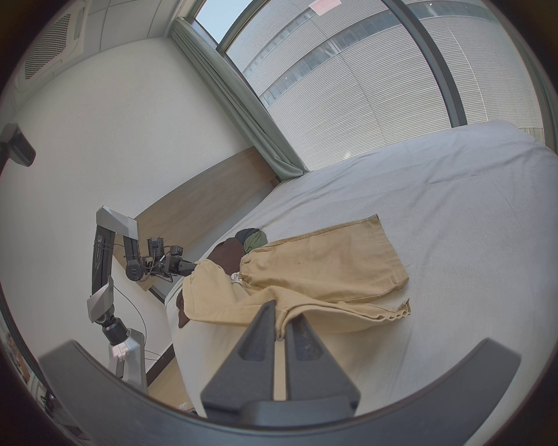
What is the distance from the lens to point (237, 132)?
4.308ft

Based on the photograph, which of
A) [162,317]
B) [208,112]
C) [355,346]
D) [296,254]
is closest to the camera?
[355,346]

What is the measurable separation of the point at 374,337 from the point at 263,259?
379 millimetres

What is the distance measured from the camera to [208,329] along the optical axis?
0.363m

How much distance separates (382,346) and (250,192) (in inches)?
51.60

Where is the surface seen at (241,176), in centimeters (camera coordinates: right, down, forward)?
(-32.4, -42.1, 127.4)

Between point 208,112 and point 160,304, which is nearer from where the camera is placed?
point 160,304

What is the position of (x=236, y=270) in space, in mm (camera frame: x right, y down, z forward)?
(-160, 175, 548)

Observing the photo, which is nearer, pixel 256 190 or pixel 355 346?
pixel 355 346

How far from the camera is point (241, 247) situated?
2.112 ft

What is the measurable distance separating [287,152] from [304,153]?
0.157 meters

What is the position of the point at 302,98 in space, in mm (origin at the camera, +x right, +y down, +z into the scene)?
(193, -1008, 989)

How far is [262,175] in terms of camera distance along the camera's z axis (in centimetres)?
142.1

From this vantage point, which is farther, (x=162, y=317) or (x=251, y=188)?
(x=251, y=188)

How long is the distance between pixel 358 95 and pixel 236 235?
48.38 inches

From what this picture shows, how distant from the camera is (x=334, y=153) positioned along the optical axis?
3.795 ft

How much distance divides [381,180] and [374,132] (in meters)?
0.696

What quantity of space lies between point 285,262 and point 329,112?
116.4cm

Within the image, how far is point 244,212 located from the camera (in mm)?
1257

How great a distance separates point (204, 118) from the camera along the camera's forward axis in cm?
110.3

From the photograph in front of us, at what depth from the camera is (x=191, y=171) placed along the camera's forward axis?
1.029m

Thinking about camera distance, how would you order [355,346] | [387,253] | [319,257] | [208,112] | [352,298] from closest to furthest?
[355,346], [352,298], [387,253], [319,257], [208,112]

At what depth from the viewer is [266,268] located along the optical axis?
17.82 inches
